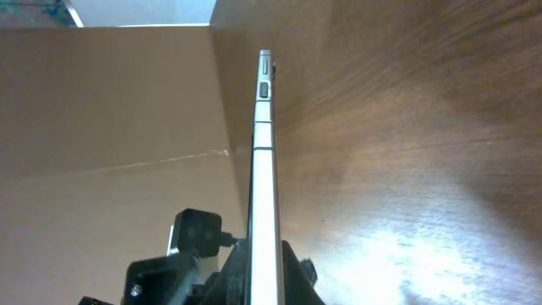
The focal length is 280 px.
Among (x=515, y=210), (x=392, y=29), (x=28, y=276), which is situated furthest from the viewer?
(x=28, y=276)

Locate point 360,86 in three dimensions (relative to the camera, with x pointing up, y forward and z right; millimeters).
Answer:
(74, 318, 102)

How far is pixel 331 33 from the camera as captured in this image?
1.157 feet

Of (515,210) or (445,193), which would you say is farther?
(445,193)

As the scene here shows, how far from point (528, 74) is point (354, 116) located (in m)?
0.17

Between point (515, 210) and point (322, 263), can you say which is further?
point (322, 263)

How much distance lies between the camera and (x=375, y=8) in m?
0.28

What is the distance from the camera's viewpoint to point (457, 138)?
0.22 metres

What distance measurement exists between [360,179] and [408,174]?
0.240 ft

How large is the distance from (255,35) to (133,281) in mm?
512

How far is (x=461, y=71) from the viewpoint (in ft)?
0.70

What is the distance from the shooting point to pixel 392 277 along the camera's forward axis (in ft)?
1.02

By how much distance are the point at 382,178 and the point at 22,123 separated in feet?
2.96

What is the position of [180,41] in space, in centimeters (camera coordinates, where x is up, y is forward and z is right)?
(35.7, 89.0, -29.1)

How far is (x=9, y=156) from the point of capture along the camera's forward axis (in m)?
0.72

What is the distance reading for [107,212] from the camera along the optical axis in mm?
786

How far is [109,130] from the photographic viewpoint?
31.56 inches

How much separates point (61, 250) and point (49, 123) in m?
0.35

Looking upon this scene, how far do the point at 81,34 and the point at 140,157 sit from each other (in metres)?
0.40

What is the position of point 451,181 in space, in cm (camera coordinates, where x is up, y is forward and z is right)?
(-2.4, 23.3, 15.0)

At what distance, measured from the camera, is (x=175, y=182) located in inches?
33.53

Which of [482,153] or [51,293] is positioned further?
[51,293]

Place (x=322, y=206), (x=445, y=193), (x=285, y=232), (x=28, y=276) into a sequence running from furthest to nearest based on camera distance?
1. (x=28, y=276)
2. (x=285, y=232)
3. (x=322, y=206)
4. (x=445, y=193)
